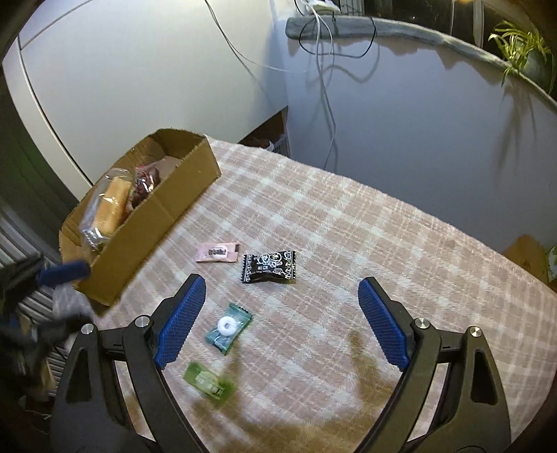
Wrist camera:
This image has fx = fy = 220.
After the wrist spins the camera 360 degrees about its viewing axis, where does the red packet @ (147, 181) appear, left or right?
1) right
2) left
2)
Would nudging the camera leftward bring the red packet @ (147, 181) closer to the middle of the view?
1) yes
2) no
1)
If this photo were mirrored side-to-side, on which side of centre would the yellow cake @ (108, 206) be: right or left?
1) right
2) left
1)
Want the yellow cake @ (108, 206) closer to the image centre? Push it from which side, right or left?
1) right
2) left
2)
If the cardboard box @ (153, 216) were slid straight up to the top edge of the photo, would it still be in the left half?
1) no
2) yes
2)
